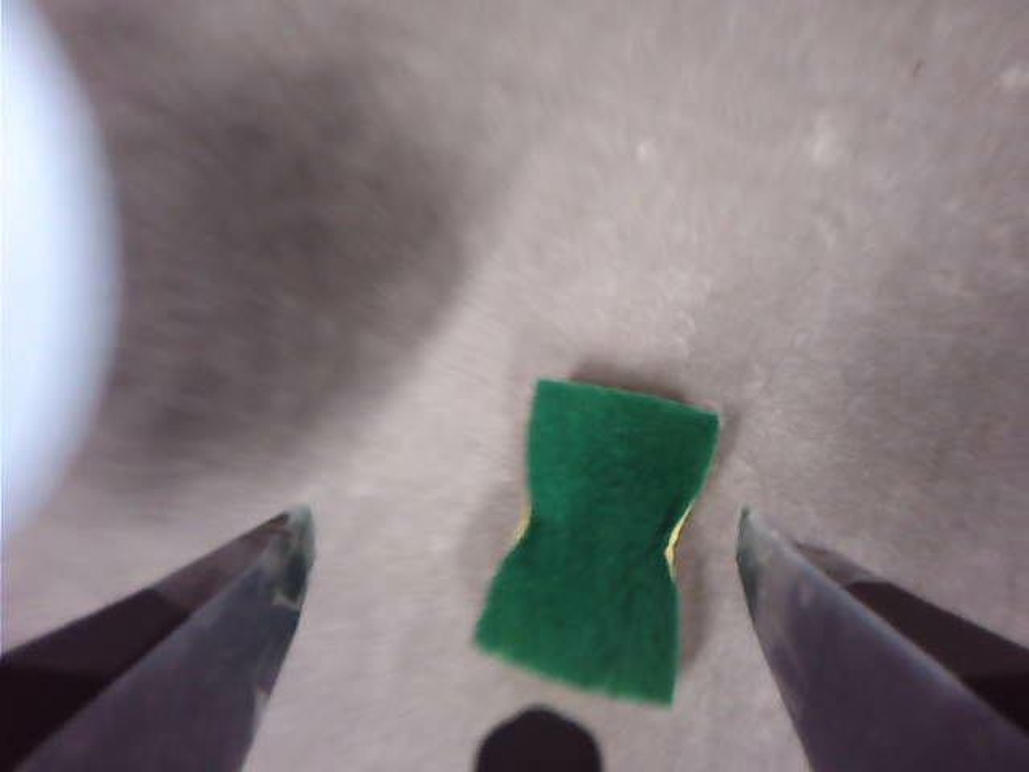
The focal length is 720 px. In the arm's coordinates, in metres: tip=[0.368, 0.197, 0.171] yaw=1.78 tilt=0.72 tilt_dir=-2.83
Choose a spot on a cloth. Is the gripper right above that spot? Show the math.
Cloth: at (603, 536)
Where the gripper would land: (553, 580)
Offset right in the picture ≈ 0.017 m
Offset up in the picture ≈ 0.014 m
Picture right, in the arm's axes = (cos(yaw), sin(yaw)) = (cos(1.78), sin(1.78)) = (-0.208, 0.978)
Picture up, in the arm's axes = (-sin(yaw), cos(yaw)) = (-0.978, -0.208)
Move = offset right × picture right + offset up × picture up = 0.017 × (-0.208, 0.978) + 0.014 × (-0.978, -0.208) = (-0.017, 0.014) m
Target = tip + move = (0.368, 0.197) + (-0.017, 0.014) = (0.351, 0.211) m
Distance to move = √((-0.017)² + 0.014²) = 0.022 m
Lined up (within 0.02 m)? 0.022 ≥ 0.02, so no
